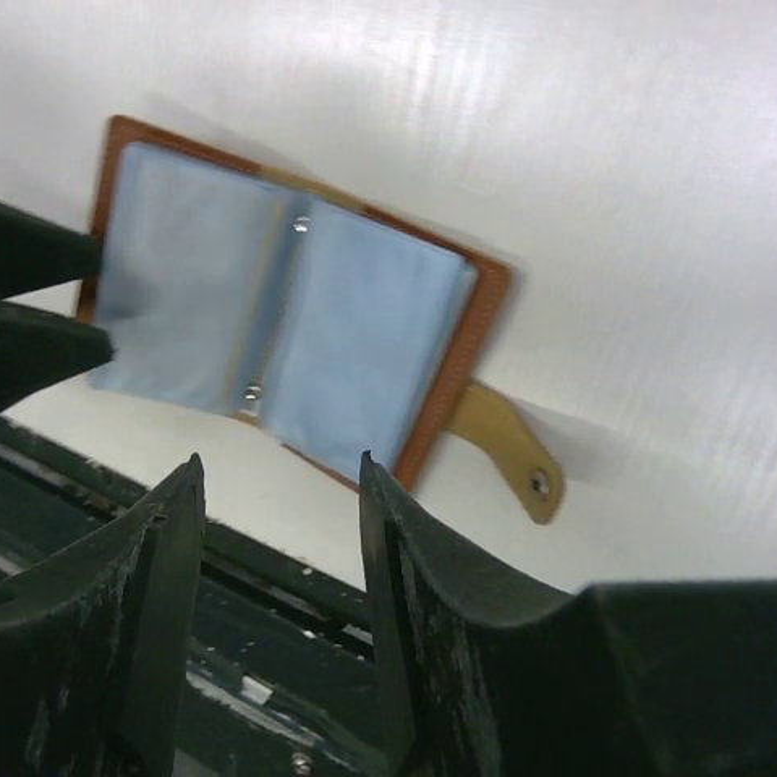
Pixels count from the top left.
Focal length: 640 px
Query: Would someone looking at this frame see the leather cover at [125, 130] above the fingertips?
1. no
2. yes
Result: 2. yes
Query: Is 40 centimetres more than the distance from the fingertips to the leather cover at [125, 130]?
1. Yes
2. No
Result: 1. Yes
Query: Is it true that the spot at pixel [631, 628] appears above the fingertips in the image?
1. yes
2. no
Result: 2. no
